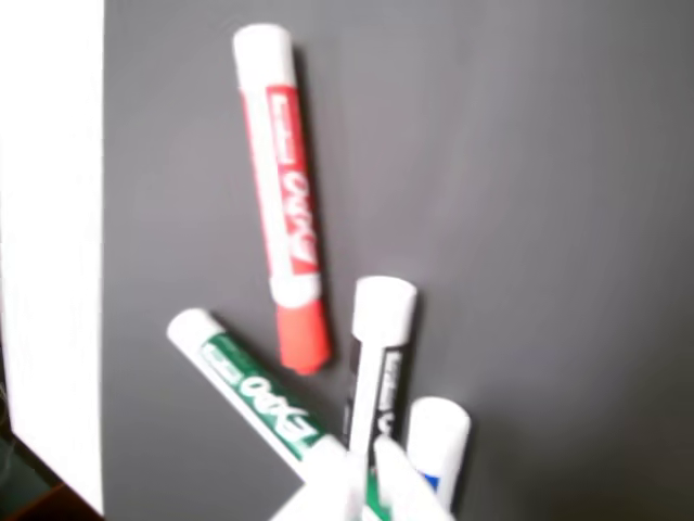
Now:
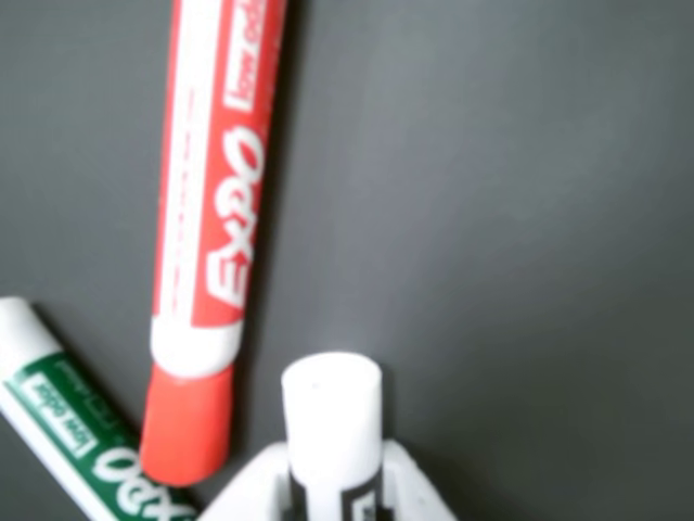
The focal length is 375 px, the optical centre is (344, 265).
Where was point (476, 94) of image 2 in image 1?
[413, 95]
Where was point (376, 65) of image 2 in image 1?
[353, 100]
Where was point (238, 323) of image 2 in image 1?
[317, 273]
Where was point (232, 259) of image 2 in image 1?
[304, 238]
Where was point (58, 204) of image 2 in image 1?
[204, 242]
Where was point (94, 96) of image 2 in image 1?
[210, 173]
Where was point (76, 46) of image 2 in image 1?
[193, 148]
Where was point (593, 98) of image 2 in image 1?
[482, 70]
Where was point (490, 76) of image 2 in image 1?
[418, 81]
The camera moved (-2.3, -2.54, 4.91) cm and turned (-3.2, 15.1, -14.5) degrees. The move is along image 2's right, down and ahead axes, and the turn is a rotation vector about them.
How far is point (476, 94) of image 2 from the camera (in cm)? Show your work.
In image 1: (413, 95)
Lens distortion: small
Without the rotation = (413, 95) rotated by (3.2, -15.1, 14.5) degrees = (358, 85)
Shift in x = 358 − 476 = -118 px
Pixels from centre = 358 − 344 = 14 px
Depth = (focal length × move right − pixels from centre × move ahead) ÷ shift = (375 × (-2.3) − 14 × 4.91) ÷ (-118) = (-862.5 − 68.74) ÷ (-118) = -931.24 ÷ (-118) = 7.9 cm
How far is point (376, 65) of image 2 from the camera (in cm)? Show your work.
In image 1: (353, 100)
Lens distortion: small
Without the rotation = (353, 100) rotated by (3.2, -15.1, 14.5) degrees = (299, 67)
Shift in x = 299 − 376 = -77 px
Pixels from centre = 299 − 344 = -45 px
Depth = (focal length × move right − pixels from centre × move ahead) ÷ shift = (375 × (-2.3) − (-45) × 4.91) ÷ (-77) = (-862.5 − (-220.95)) ÷ (-77) = -641.55 ÷ (-77) = 8.3 cm
